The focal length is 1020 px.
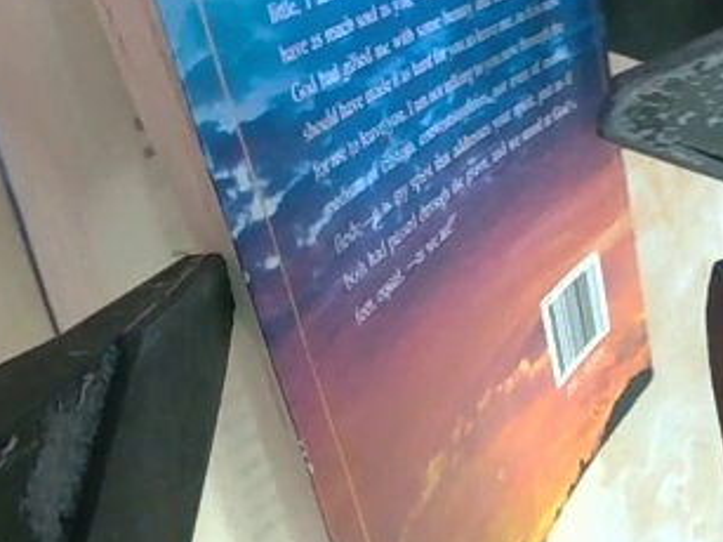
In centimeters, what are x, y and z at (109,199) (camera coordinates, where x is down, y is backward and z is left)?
(-1.3, -18.9, 4.5)

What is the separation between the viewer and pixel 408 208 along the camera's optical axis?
7.41 inches

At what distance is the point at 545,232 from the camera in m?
0.232

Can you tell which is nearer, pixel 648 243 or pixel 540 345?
pixel 540 345

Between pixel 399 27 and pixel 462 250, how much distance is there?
47 millimetres

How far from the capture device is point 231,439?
0.218 m

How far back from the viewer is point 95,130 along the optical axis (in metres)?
0.185

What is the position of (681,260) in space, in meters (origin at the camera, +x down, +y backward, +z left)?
(-0.004, -0.340, -0.109)

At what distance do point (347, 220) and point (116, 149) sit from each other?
0.047 meters

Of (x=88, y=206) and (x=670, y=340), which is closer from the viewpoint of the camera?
(x=88, y=206)

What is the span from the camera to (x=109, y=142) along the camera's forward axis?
0.187 metres

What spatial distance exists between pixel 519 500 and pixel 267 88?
11.1 cm

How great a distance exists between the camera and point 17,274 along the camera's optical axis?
0.590ft

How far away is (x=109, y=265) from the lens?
0.191 meters

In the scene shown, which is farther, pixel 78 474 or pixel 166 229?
pixel 166 229

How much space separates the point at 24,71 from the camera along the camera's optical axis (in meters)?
0.175

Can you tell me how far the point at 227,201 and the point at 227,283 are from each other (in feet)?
0.040

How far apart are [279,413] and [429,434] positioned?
0.040 m

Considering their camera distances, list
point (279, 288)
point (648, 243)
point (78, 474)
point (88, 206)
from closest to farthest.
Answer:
point (78, 474)
point (279, 288)
point (88, 206)
point (648, 243)

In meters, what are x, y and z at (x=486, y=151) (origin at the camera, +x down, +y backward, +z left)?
(-0.025, -0.211, -0.026)

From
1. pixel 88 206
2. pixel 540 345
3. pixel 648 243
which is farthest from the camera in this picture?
pixel 648 243

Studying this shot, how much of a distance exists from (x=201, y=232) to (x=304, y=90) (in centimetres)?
2.8

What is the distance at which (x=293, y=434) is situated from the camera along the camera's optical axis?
0.529 feet
